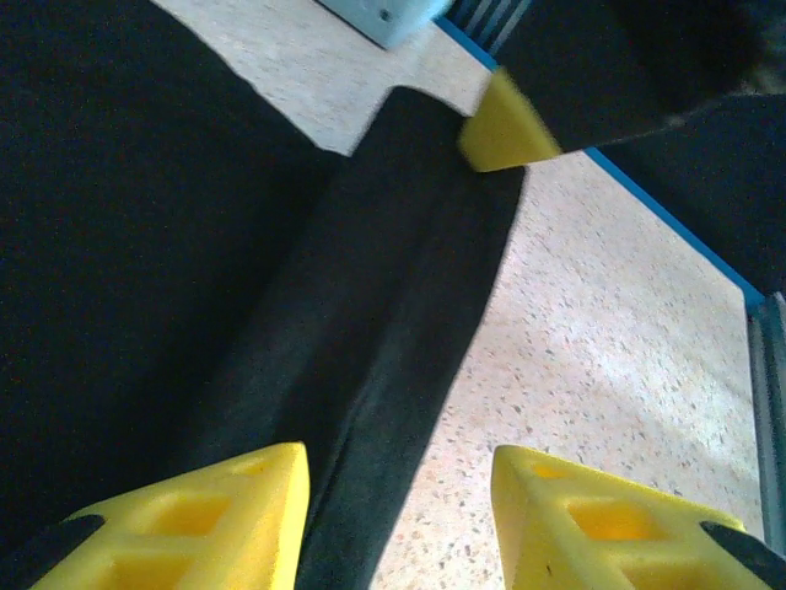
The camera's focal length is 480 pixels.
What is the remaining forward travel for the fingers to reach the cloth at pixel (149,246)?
97 mm
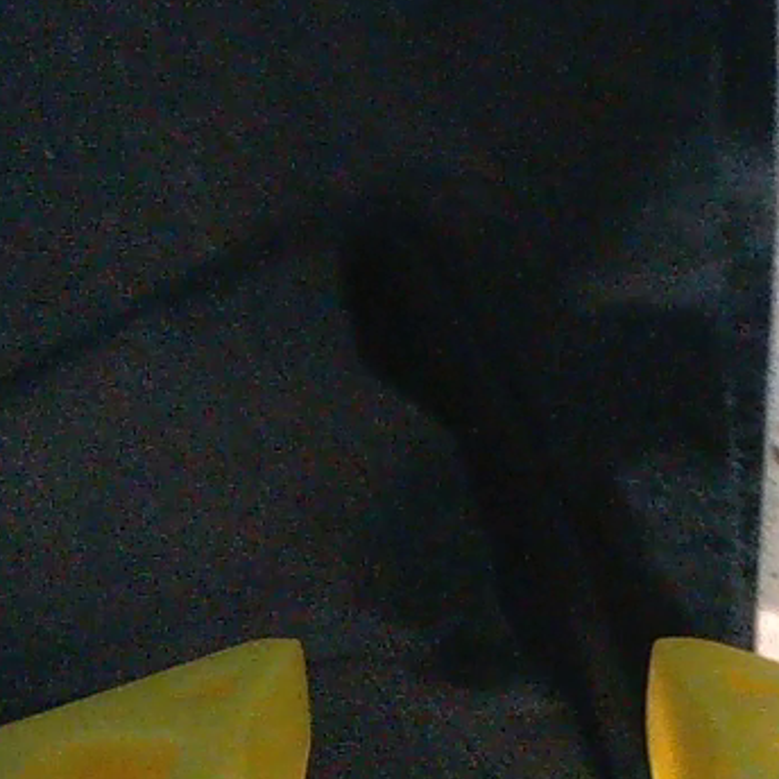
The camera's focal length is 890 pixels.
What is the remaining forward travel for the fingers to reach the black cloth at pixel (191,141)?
38 mm
